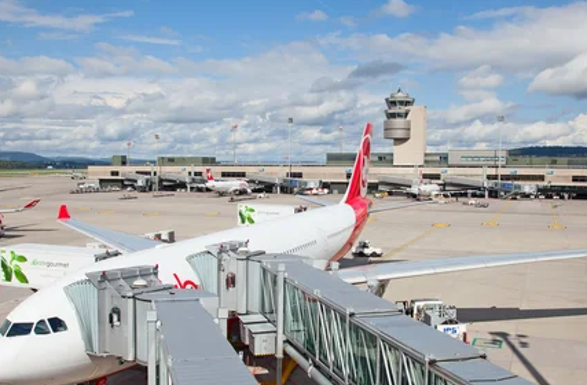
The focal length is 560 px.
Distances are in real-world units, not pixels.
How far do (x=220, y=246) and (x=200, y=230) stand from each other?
4438cm

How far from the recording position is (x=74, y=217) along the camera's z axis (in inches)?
3011

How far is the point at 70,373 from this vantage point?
1614 centimetres

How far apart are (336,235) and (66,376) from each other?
20.9 meters

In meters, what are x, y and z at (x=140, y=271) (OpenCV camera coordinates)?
(-5.02, 2.61, 18.31)

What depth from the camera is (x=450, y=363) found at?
10.4m

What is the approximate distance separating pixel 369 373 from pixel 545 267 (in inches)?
1433

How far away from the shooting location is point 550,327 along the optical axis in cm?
2831

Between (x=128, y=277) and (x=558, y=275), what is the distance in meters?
34.5

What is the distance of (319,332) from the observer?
1548 centimetres

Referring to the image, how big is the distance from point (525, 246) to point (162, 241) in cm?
3440

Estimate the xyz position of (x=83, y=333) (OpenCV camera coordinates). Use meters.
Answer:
(-6.23, 4.18, 16.42)

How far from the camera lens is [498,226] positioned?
71.9 meters

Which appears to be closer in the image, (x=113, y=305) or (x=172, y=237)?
(x=113, y=305)

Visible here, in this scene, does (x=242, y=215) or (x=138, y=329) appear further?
(x=242, y=215)

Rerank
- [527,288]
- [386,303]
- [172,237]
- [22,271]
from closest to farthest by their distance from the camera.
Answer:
[386,303], [22,271], [527,288], [172,237]

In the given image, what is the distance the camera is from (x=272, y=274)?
19.0m

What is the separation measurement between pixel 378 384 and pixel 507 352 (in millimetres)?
14377

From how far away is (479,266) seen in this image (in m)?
27.4

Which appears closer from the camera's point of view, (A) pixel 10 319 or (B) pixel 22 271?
(A) pixel 10 319

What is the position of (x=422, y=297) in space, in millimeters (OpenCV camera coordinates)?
(7833, 6400, 33940)

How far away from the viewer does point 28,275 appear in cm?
2993

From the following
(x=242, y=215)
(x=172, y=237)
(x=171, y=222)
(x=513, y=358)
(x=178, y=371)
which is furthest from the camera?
(x=171, y=222)
